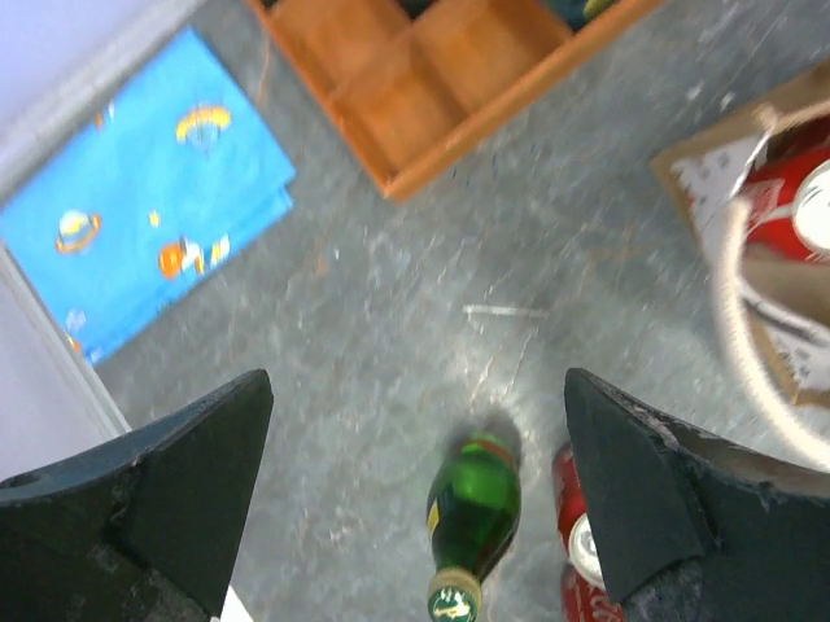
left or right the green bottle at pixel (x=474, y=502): right
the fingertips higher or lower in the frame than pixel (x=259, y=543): higher
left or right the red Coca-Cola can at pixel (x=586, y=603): right
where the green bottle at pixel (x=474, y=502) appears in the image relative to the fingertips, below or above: below
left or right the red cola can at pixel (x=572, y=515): right
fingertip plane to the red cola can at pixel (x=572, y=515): 0.021 meters
